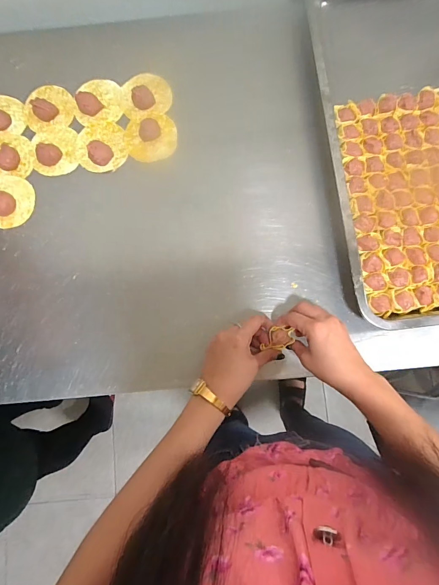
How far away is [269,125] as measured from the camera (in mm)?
583

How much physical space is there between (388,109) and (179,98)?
1.152 ft

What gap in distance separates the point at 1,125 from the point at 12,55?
0.126 metres

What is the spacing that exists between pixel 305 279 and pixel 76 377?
0.362 meters

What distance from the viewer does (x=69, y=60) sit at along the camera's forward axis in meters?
0.555

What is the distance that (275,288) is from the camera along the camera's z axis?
0.487 m

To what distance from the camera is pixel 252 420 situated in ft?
4.009

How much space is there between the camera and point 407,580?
0.555 feet

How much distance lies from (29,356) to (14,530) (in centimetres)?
102.9

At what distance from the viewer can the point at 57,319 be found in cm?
49.3

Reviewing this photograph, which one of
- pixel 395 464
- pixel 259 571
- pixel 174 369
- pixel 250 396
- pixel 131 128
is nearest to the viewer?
pixel 259 571

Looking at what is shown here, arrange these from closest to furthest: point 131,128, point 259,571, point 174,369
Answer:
point 259,571 → point 174,369 → point 131,128

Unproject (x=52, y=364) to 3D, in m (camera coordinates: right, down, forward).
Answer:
(-0.241, 0.103, 0.479)

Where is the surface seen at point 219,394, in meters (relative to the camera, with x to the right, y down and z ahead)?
(0.000, 0.120, 0.391)

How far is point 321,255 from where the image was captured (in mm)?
501

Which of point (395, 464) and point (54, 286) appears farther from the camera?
point (54, 286)

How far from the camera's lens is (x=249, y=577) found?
173 mm

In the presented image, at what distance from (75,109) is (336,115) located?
15.97 inches

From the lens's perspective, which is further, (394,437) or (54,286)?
(54,286)

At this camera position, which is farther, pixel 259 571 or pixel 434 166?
pixel 434 166

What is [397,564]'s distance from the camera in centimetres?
18.0

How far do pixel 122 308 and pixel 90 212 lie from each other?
0.515ft

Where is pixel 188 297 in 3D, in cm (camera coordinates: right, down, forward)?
(-4.5, 0.7, 48.9)
